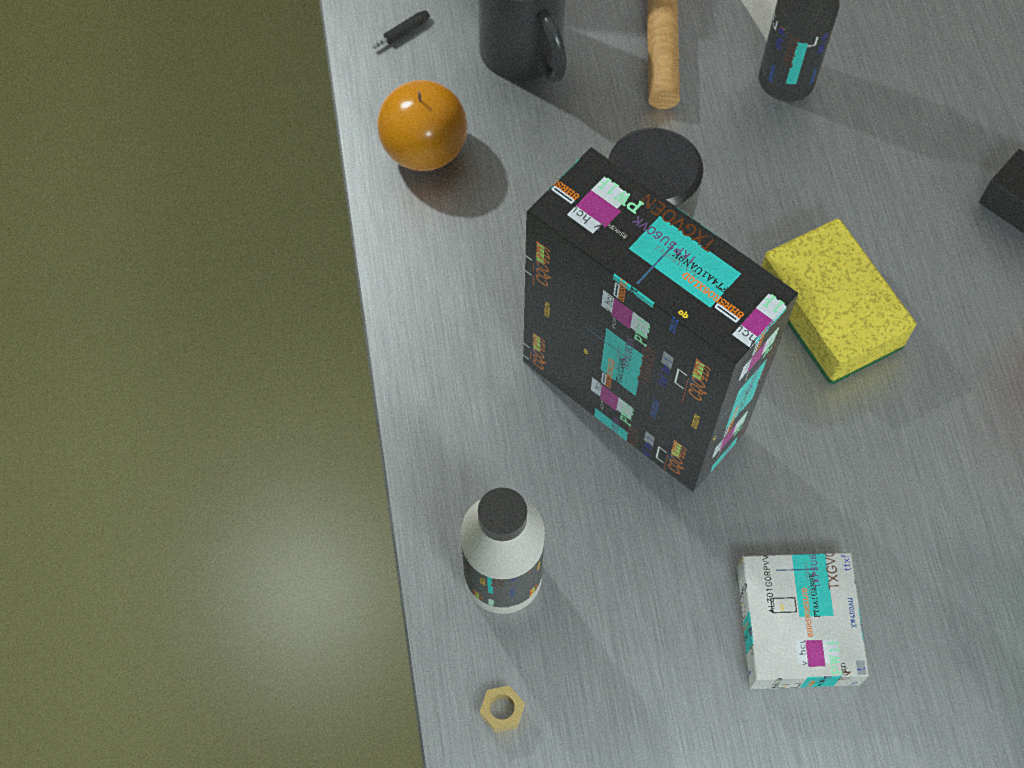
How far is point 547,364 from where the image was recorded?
102.2cm

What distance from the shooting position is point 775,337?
873 millimetres

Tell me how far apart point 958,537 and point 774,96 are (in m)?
0.38

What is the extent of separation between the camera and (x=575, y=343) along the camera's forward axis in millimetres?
959

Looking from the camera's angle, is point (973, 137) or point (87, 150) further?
point (87, 150)

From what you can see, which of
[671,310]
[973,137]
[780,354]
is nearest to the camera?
[671,310]

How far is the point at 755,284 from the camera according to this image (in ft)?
2.76

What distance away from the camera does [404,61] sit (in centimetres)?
116.6

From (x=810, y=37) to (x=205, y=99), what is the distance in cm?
140.1

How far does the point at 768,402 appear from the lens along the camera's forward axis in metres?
1.04

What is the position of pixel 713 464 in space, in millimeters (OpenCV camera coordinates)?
(141, 56, 1001)

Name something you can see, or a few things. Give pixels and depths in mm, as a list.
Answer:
- nut (496, 696): 936 mm
- box (648, 317): 854 mm

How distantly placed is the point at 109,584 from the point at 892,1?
1278mm

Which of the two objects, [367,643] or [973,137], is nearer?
[973,137]

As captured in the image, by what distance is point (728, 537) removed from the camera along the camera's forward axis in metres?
0.99

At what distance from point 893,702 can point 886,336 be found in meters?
0.25

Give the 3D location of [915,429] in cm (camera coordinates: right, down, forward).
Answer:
(29.0, 3.3, 102.9)

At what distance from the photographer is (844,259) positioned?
104.4 centimetres
